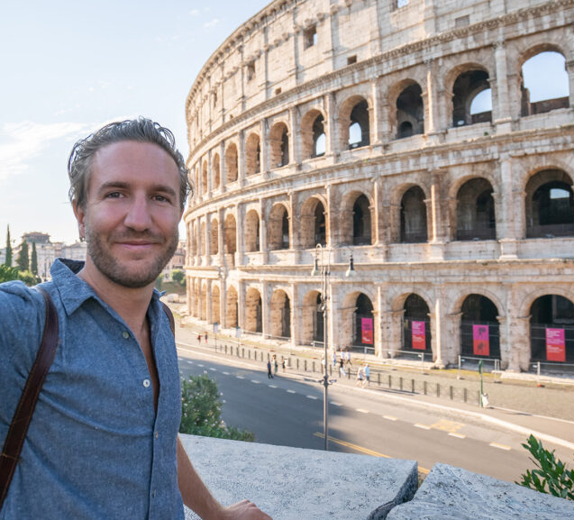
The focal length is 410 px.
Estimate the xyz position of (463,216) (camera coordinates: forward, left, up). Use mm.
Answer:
(21710, -9226, 2294)

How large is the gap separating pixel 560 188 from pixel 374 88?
1035cm

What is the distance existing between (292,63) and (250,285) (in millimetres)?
14177

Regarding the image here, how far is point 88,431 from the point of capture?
1.20m

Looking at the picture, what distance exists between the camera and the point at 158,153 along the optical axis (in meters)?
1.53

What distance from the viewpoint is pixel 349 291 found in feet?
71.7

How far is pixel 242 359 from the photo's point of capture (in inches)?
948

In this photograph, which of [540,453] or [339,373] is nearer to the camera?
[540,453]

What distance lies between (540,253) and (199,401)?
1525 centimetres

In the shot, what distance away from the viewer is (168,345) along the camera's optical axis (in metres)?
1.70

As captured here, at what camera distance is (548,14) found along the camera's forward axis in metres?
17.5

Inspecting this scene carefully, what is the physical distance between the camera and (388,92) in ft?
69.1

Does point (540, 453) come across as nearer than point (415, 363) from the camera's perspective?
Yes

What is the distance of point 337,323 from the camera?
22.1 m

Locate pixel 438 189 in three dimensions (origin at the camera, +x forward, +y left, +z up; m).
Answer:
(19.66, -7.20, 3.38)

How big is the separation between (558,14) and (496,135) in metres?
5.40

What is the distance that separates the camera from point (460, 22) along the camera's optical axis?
1920 cm

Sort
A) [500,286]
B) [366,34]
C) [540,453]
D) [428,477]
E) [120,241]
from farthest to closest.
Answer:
[366,34], [500,286], [540,453], [428,477], [120,241]

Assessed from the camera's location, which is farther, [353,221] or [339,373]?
[353,221]

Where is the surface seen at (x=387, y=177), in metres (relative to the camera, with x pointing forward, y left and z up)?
(20.90, -5.08, 4.22)

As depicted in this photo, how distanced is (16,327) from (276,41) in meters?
28.2

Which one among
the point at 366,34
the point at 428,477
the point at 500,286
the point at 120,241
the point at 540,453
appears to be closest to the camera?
the point at 120,241

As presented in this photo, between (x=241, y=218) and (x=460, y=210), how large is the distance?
1358 cm
